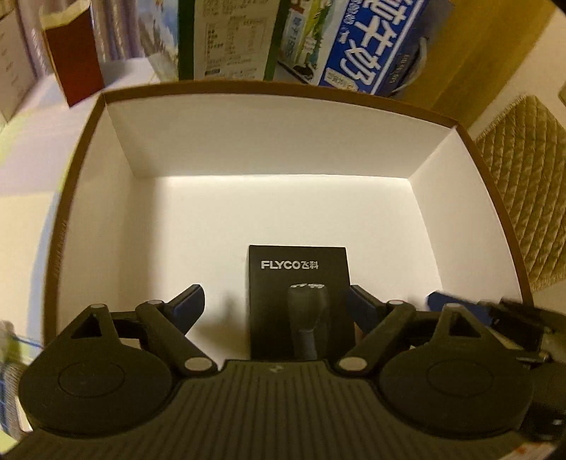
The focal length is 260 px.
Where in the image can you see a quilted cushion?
(523,184)

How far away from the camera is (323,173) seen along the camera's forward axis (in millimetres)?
292

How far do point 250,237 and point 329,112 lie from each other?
135 mm

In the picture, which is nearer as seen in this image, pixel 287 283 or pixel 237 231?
pixel 287 283

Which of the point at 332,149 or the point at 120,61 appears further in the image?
the point at 120,61

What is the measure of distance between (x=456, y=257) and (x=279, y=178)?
21.9 cm

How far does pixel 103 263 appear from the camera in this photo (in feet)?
0.53

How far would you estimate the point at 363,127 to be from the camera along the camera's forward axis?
0.752 feet

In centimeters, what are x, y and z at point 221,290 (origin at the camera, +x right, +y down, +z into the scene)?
(-4.9, 5.7, 22.3)

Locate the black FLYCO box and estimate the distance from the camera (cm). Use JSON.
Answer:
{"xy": [298, 293], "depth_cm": 18.8}

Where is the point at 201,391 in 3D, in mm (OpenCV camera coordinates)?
(-17, 38, 49)

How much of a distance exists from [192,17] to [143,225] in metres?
0.21

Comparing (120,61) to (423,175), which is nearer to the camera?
(423,175)

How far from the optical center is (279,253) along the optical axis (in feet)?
0.65

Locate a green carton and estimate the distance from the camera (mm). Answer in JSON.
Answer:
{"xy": [226, 35], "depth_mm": 219}

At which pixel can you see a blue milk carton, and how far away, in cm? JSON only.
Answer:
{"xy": [371, 42], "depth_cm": 24.8}

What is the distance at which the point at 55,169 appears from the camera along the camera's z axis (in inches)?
9.31

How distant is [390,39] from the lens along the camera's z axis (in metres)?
0.23

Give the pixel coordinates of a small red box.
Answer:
[71, 60]

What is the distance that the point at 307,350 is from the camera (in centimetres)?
17.1

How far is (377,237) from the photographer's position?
27.7cm

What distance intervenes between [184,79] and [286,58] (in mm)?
210
